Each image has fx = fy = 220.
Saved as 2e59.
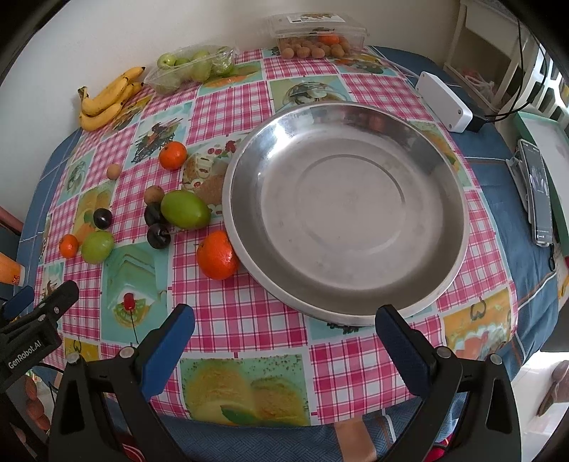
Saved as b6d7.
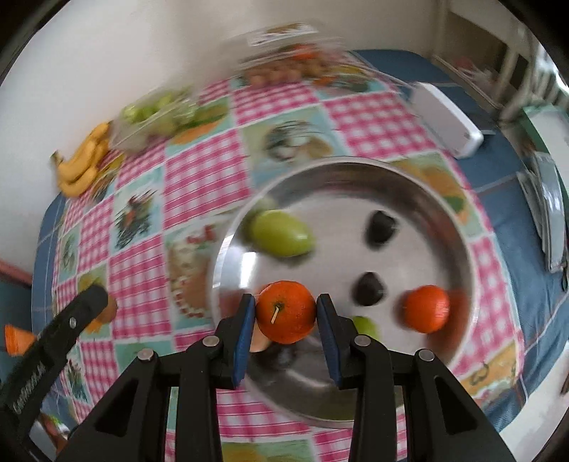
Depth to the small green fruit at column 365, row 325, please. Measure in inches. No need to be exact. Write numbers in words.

Six inches.

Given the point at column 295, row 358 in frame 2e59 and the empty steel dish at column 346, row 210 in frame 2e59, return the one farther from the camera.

The empty steel dish at column 346, row 210 in frame 2e59.

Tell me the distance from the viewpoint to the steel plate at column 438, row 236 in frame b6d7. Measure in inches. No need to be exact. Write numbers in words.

Seven inches.

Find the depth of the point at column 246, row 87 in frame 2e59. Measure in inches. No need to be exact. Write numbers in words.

Eleven inches.

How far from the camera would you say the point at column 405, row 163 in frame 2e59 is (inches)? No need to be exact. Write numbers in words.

Eight inches.

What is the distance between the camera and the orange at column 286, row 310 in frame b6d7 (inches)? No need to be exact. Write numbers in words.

Five inches.

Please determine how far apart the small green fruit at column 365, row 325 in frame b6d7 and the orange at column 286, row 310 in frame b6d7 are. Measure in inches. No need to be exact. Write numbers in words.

Three inches.

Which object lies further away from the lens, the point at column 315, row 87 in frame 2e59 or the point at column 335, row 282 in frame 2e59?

The point at column 315, row 87 in frame 2e59.

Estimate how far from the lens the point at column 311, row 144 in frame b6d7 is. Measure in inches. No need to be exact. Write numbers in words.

Ten inches.

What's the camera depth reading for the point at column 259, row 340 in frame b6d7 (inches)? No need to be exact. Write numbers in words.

Seven inches.

